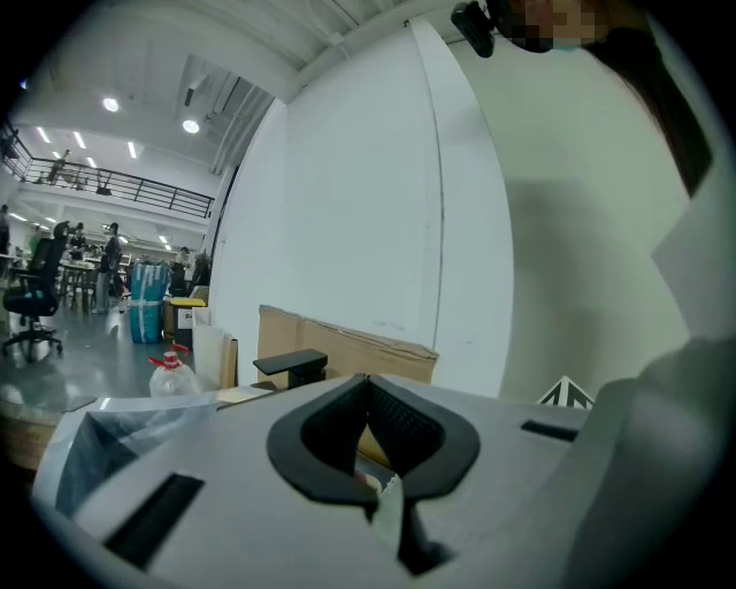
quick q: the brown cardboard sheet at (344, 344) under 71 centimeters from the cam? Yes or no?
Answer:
yes
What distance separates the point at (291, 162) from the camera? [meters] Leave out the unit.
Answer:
0.636
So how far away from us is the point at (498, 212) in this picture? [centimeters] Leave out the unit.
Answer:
18.2
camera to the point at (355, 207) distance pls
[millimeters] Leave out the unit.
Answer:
352
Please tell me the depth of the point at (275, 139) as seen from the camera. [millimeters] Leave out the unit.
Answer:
941
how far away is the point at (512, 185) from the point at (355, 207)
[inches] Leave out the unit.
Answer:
11.3
